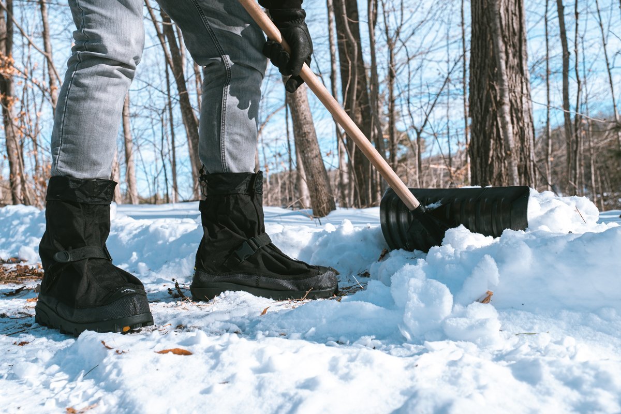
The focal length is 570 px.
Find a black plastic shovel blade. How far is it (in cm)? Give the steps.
Location: (454, 212)
Edge pixels: (381, 221), (527, 204)
Span in the image = √((527 - 381)² + (221 - 204)²) = 147 px
Physical span ≈ 41.3 cm
Depth = focal length · physical span / span in the image = 570 · 41.3 / 147 = 160.1 cm
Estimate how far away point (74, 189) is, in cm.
121.7
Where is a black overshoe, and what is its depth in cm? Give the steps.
Location: (84, 264)
Edge pixels: (65, 177), (99, 330)
Span in the image = √((99 - 65)² + (330 - 177)²) = 157 px
Physical span ≈ 33.8 cm
Depth = focal length · physical span / span in the image = 570 · 33.8 / 157 = 122.7 cm
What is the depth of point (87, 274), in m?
1.222
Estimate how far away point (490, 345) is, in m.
1.007
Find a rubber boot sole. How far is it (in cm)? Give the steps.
Location: (257, 291)
Edge pixels: (190, 290), (334, 293)
Span in the image = √((334 - 190)² + (293 - 290)²) = 144 px
Physical span ≈ 36.5 cm
Depth = focal length · physical span / span in the image = 570 · 36.5 / 144 = 144.5 cm
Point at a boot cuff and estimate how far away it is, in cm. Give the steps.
Location: (80, 190)
Edge pixels: (47, 189), (114, 192)
Span in the image = √((114 - 47)² + (192 - 189)²) = 67 px
Physical span ≈ 14.3 cm
Depth = focal length · physical span / span in the image = 570 · 14.3 / 67 = 121.7 cm
